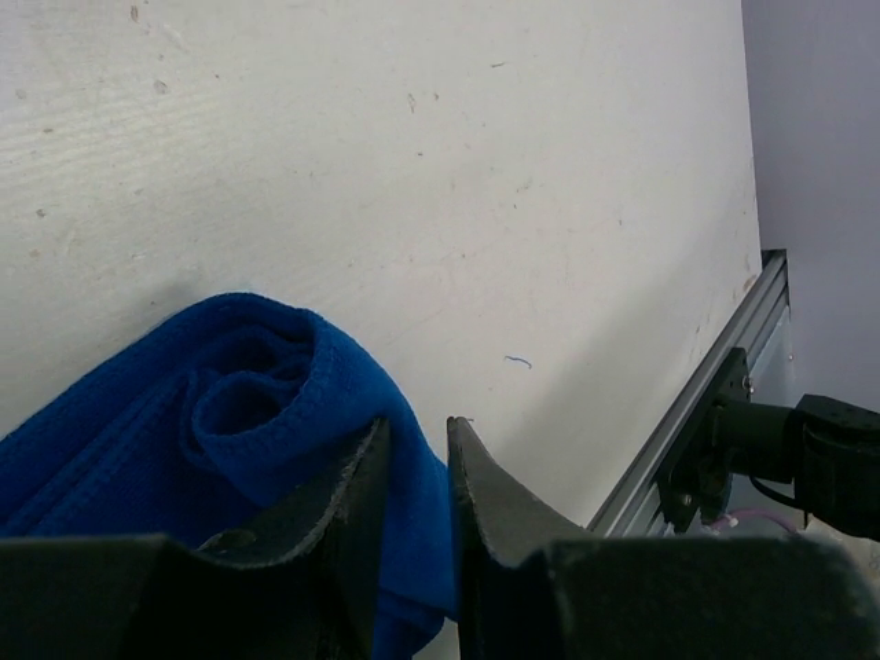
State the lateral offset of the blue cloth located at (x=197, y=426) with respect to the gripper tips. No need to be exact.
left by 5 cm
